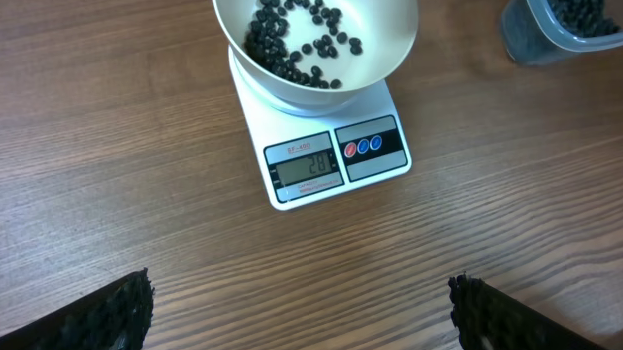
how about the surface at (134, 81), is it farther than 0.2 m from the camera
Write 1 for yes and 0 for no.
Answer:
1
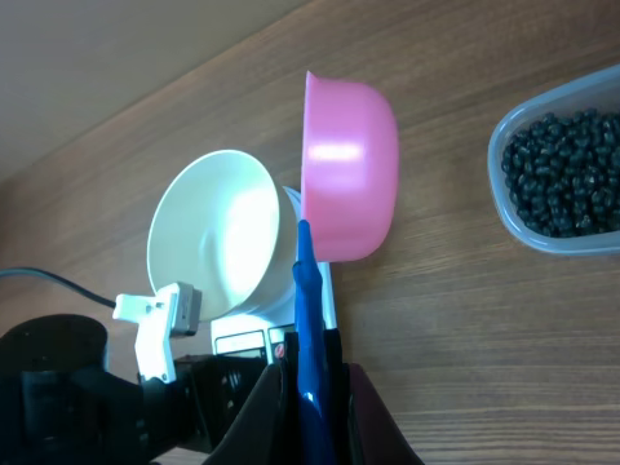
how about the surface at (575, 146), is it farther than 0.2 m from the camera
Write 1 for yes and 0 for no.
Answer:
1
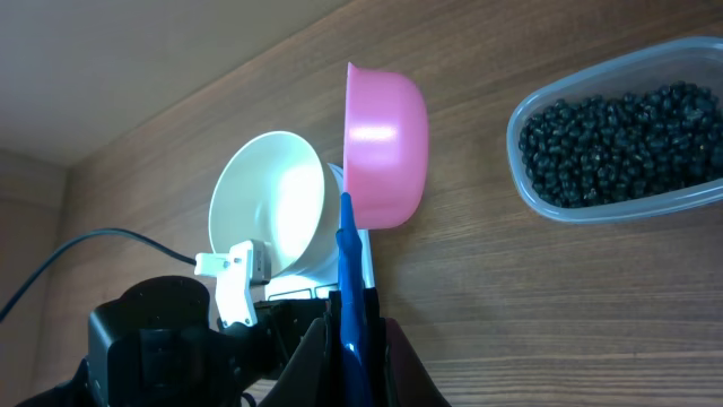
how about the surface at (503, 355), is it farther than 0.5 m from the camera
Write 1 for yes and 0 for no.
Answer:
0
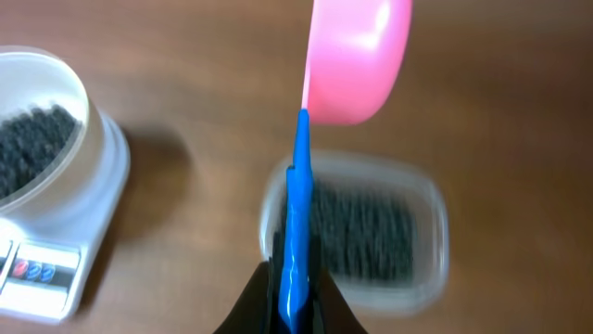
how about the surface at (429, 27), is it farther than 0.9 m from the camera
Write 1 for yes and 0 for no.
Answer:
0
